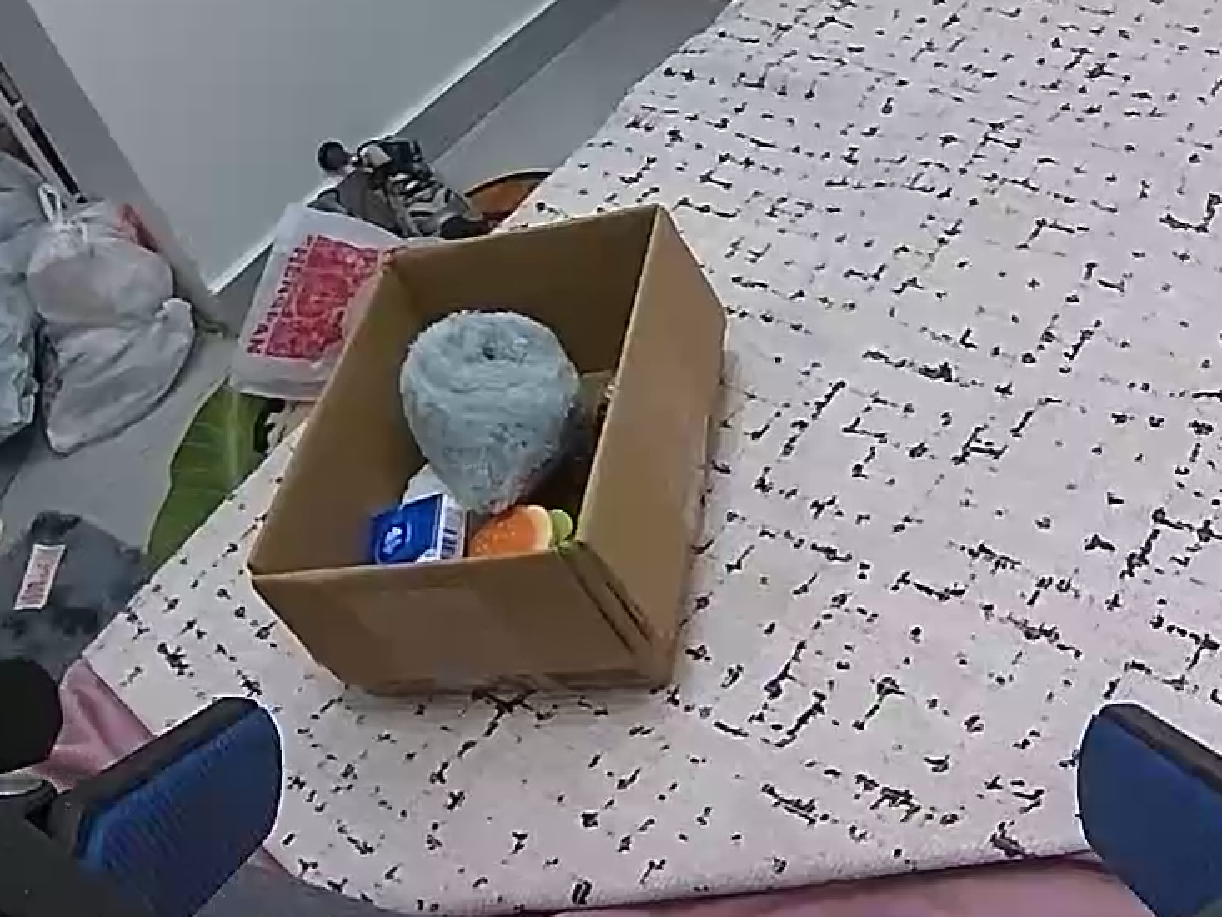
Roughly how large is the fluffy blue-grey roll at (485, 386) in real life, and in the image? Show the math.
Physical span: about 8.6 cm
Edge pixels: (445, 315), (540, 484)
Span in the image = sqrt((540 - 445)^2 + (484 - 315)^2) = 194 px
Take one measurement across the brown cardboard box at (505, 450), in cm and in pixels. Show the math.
Physical span: about 17.5 cm
Edge pixels: (295, 450), (707, 450)
Span in the image = 707 - 295 = 412 px
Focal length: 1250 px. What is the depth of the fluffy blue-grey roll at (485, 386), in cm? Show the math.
Depth = focal length * physical span / span in the image = 1250 * 8.6 / 194 = 55.4 cm
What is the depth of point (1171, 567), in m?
0.42
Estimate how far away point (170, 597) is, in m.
0.59
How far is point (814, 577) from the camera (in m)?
0.49
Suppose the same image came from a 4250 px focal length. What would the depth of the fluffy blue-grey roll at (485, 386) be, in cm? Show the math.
Depth = focal length * physical span / span in the image = 4250 * 8.6 / 194 = 188.4 cm
